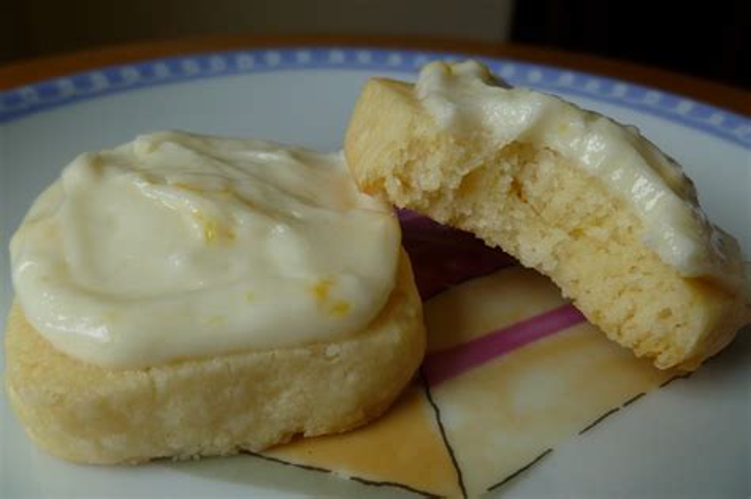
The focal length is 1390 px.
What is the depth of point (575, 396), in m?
0.190
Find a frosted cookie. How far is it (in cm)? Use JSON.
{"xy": [205, 301], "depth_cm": 17.3}
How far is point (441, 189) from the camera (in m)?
0.196
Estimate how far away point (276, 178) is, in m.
0.200
